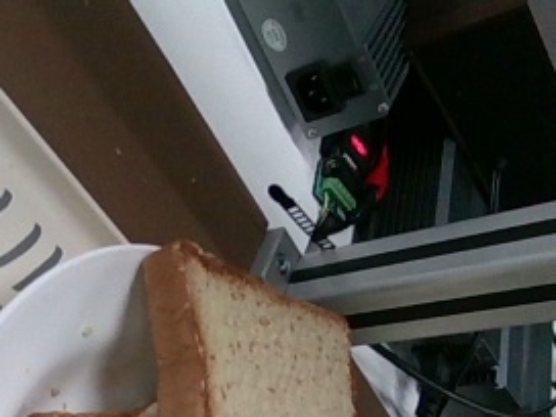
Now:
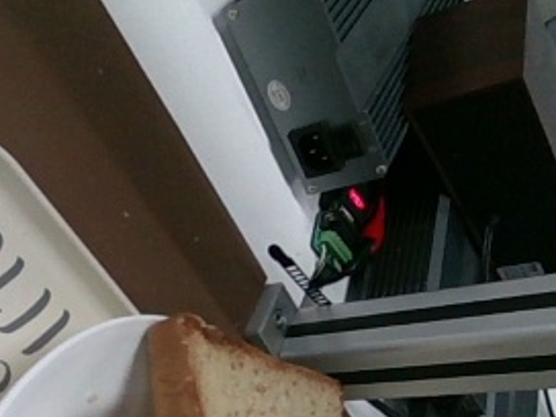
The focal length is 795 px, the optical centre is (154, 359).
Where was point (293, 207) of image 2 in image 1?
[293, 153]
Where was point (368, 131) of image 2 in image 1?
[368, 68]
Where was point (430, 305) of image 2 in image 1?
[437, 240]
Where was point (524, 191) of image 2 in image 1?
[531, 129]
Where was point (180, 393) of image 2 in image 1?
[179, 322]
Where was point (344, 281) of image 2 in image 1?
[349, 229]
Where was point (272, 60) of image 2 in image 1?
out of view
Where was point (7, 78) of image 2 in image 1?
out of view
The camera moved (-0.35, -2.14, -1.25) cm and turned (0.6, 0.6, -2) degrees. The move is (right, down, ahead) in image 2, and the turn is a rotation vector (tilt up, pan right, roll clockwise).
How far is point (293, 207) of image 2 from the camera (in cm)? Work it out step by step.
Same point in image 1: (293, 153)
Lens distortion: small
Without the rotation = (293, 153) rotated by (-0.6, -0.6, 2) degrees = (291, 167)
Disparity in y = 167 − 207 = -40 px
Pixels from centre = 167 − 359 = -192 px
Depth = (focal length × move down − pixels from centre × move ahead) ÷ disparity = (795 × (-2.14) − (-192) × (-1.25)) ÷ (-40) = (-1701.3 − 240) ÷ (-40) = -1941.3 ÷ (-40) = 48.5 cm
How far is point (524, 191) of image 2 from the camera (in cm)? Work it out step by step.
Same point in image 1: (531, 129)
Lens distortion: small
Without the rotation = (531, 129) rotated by (-0.6, -0.6, 2) degrees = (527, 152)
Disparity in y = 152 − 191 = -39 px
Pixels from centre = 152 − 359 = -207 px
Depth = (focal length × move down − pixels from centre × move ahead) ÷ disparity = (795 × (-2.14) − (-207) × (-1.25)) ÷ (-39) = (-1701.3 − 258.75) ÷ (-39) = -1960.05 ÷ (-39) = 50.3 cm
